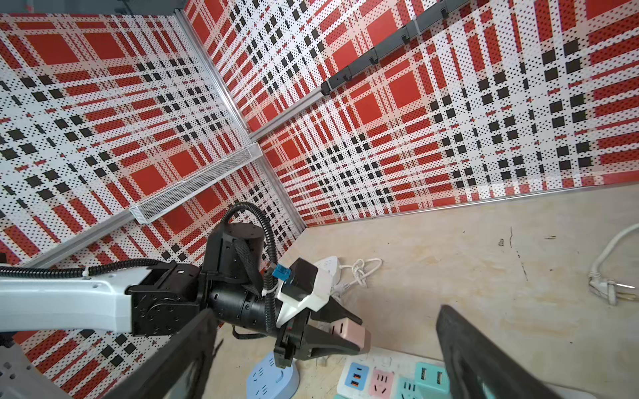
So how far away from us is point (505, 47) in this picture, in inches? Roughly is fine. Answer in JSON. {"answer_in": 19}
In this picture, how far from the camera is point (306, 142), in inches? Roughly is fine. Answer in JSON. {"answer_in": 34}
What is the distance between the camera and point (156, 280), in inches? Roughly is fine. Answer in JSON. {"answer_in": 11}
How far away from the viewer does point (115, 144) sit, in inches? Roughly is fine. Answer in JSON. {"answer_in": 25}
